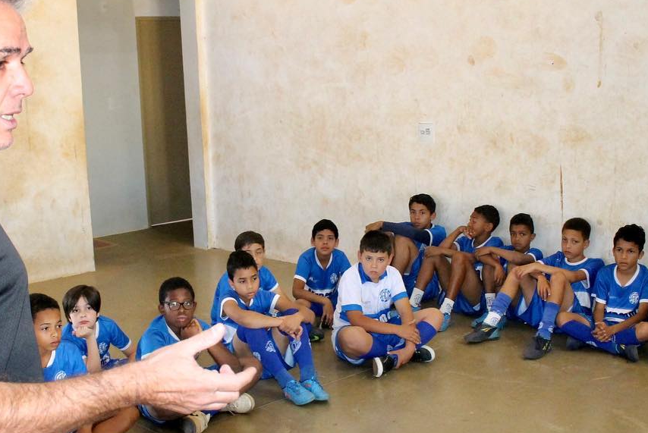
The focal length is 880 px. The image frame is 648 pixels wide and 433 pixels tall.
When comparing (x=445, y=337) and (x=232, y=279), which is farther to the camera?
(x=445, y=337)

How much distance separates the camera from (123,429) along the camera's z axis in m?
3.95

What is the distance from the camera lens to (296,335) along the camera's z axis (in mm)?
4543

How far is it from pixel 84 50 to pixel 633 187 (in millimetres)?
5663

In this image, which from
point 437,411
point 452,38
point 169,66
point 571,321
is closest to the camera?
point 437,411

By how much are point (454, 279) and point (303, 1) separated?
2.73m

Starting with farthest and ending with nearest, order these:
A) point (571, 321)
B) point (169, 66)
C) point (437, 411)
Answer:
point (169, 66), point (571, 321), point (437, 411)

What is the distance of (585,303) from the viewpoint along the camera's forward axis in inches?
217

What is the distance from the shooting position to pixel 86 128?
9.01m

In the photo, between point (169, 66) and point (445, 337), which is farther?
point (169, 66)

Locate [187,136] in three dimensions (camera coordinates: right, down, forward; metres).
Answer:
(-1.38, -0.80, 8.91)

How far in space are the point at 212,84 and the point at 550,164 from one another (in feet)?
11.5

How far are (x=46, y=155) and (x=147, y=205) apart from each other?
2.41 meters

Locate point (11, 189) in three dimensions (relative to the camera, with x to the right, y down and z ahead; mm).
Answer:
(-2532, -222, 7043)

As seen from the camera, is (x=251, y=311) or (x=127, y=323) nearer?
(x=251, y=311)

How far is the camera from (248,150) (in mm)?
7912

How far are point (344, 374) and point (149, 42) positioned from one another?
18.0 feet

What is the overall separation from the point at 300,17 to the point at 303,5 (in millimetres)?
103

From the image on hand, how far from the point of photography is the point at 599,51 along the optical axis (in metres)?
5.56

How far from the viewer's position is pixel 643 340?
5.11 m

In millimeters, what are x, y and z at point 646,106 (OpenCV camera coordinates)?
(1922, -654, 5391)

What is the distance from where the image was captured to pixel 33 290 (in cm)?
702

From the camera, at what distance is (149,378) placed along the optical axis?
1.26 metres
